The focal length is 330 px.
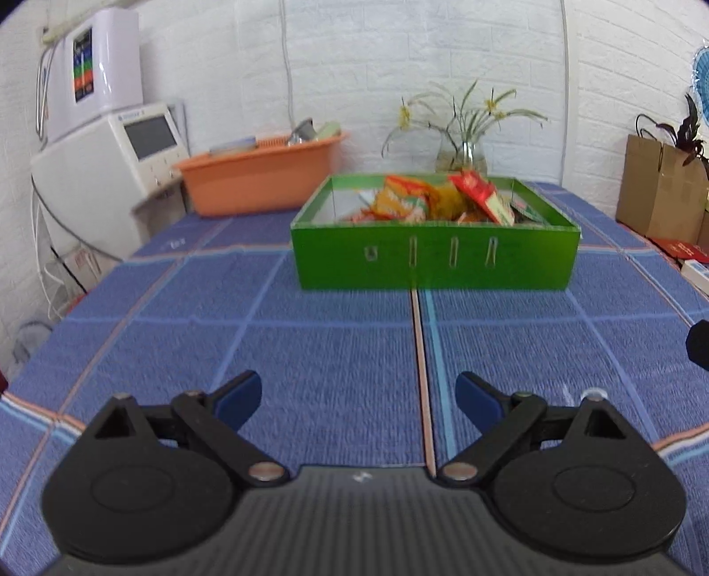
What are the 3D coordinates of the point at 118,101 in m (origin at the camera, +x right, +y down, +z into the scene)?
(-0.542, -0.421, 0.474)

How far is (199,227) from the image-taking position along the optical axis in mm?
528

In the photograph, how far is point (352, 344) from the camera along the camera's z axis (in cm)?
25.4

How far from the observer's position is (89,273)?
21.04 inches

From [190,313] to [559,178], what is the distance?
0.83 meters

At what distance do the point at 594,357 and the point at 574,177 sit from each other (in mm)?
676

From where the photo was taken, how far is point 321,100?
2.124ft

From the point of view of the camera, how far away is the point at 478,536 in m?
0.04

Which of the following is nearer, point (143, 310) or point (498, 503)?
point (498, 503)

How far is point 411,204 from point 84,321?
0.41 meters

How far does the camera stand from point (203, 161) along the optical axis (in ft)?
1.55

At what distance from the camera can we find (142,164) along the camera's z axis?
0.54 m

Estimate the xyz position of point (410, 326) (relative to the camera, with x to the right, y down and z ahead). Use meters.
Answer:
(0.037, 0.027, 0.269)

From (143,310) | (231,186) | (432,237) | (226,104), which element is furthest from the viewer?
(226,104)

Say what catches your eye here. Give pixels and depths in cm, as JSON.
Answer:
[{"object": "green box", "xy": [434, 262], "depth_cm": 29.3}, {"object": "snack packets", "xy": [437, 200], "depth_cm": 33.7}]

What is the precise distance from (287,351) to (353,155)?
59.0 cm

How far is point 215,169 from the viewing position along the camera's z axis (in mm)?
486

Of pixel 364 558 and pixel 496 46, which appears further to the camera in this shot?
pixel 496 46
